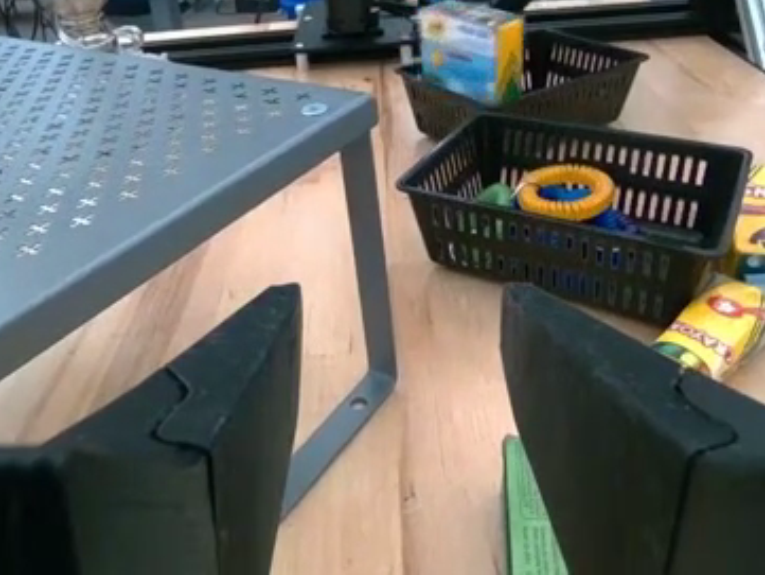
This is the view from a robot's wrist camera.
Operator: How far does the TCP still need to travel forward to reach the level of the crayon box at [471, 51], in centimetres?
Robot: Along the gripper's pointing direction, the crayon box at [471, 51] lies ahead of the fingertips by 38.6 centimetres.
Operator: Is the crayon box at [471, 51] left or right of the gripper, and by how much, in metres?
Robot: Centering the tool tip on the crayon box at [471, 51] calls for a sideways translation of 0.078 metres to the right.
